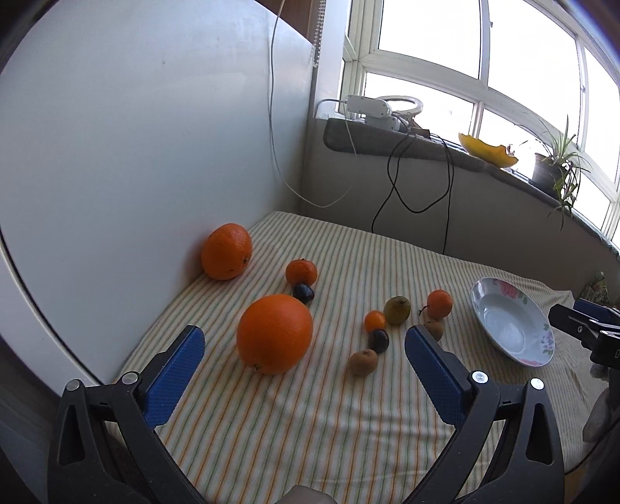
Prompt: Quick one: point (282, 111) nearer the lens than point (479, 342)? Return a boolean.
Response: False

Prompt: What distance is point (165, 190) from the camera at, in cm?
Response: About 19.9 centimetres

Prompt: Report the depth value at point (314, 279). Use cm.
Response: About 28.6 centimetres

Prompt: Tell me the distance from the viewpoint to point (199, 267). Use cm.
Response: About 29.0 centimetres

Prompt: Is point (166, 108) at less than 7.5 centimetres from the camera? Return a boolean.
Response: False

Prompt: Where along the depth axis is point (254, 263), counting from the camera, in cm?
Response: About 32.5 centimetres

